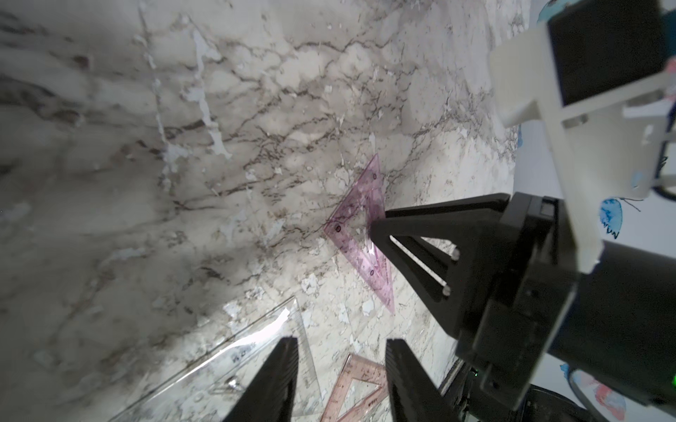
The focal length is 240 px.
[request] Under 20 cm from the camera, the spot at 192,190?
[reply] Yes.
[request] What distance separates the spot at 271,386 from the camera?
[reply] Roughly 6.7 cm.
[request] How far does the spot at 228,361 lie from the point of view of this shot?
[reply] Close to 11.4 cm.
[request] How much farther from the camera is the spot at 441,191 than the spot at 245,199?
[reply] Something like 14.9 cm.
[request] Give me the depth of the spot at 444,24.
[reply] That's 22.5 cm.
[request] What's the z-distance of the spot at 376,331 from the camera?
[reply] Somewhere near 20.2 cm.
